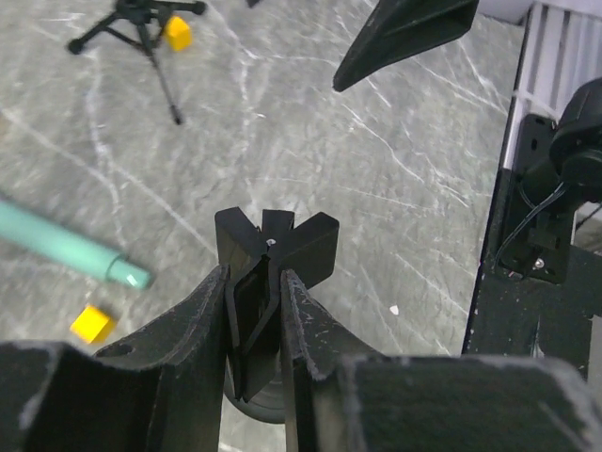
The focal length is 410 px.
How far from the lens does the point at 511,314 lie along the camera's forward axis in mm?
422

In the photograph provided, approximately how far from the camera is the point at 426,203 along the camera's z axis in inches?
18.09

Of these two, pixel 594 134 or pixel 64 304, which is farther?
pixel 64 304

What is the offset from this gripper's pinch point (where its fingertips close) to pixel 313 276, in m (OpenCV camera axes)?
(0.021, 0.002, 0.018)

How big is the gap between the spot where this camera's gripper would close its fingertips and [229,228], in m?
0.03

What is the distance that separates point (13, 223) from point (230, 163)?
226mm

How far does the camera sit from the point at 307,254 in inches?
6.15

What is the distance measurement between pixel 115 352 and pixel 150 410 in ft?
0.07

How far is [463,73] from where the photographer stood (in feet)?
1.73

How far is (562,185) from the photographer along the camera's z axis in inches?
15.08

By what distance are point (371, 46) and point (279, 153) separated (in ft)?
0.84

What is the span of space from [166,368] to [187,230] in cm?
37.4

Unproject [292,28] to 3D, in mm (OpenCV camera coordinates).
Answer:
(-12, -257, 530)

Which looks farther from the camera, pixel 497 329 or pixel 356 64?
pixel 497 329

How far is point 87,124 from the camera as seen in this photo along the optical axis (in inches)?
17.92

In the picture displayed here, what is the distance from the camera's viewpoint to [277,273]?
0.470 ft

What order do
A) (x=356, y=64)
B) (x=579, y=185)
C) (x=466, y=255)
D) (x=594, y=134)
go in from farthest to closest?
1. (x=466, y=255)
2. (x=579, y=185)
3. (x=594, y=134)
4. (x=356, y=64)

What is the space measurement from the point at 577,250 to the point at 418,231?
16.9 centimetres

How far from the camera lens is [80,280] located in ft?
1.29

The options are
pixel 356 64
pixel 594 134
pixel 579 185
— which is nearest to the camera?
pixel 356 64

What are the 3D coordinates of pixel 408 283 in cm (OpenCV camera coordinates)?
(11.0, 5.9, 42.5)

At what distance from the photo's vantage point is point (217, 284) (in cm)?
12.3

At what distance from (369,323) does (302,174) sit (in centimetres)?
17.5

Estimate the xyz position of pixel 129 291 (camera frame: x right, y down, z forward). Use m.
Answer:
(-0.172, 0.066, 0.395)

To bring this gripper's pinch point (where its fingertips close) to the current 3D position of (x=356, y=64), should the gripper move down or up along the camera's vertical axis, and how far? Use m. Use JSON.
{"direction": "up", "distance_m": 0.106}

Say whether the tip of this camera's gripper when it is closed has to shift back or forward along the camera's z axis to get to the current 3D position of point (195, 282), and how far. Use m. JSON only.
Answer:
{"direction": "forward", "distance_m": 0.256}
